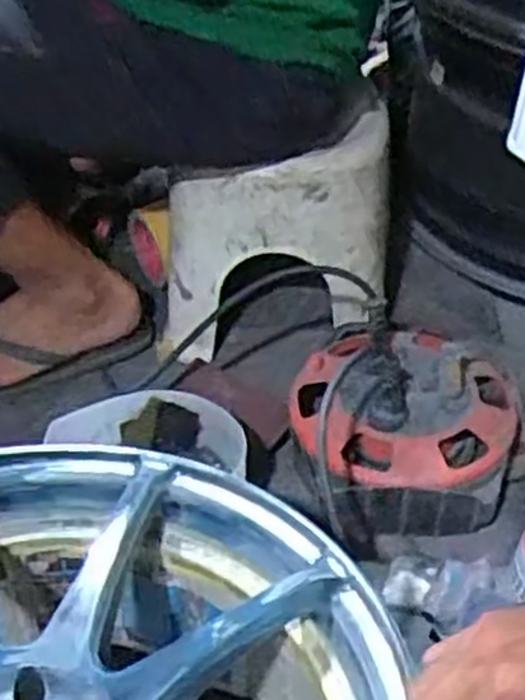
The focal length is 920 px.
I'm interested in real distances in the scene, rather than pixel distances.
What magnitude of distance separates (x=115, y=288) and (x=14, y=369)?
126 mm

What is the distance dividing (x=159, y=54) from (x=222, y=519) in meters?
0.385

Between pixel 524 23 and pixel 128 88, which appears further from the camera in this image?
pixel 524 23

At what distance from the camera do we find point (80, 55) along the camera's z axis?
745mm

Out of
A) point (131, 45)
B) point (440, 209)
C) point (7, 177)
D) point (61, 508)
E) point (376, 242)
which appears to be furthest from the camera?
point (440, 209)

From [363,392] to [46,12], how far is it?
40.2 cm

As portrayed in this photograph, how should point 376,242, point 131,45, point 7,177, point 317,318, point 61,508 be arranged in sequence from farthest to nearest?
point 317,318 > point 376,242 > point 7,177 > point 131,45 > point 61,508

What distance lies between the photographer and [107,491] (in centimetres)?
61.6

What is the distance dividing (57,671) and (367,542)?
0.358 metres

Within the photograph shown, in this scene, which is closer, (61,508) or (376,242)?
(61,508)

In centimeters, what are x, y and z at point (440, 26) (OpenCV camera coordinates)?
(18.3, -33.2, 95.8)

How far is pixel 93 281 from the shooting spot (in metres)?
0.920

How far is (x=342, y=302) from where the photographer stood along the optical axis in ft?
3.064

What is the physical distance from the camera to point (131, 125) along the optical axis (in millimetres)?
814

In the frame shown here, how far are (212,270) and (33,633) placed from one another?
39.6 centimetres

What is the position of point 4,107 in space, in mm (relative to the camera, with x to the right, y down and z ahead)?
(-209, -196, 771)

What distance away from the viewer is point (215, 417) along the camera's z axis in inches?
31.73

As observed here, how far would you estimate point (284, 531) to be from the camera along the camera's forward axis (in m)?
0.571

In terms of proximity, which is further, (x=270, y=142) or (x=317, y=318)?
(x=317, y=318)

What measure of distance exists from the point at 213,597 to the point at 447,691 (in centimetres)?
24.0

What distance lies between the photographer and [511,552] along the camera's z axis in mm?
783

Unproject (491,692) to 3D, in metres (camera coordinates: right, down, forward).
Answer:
(0.098, 0.147, 0.384)

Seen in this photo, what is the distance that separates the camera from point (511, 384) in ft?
3.210
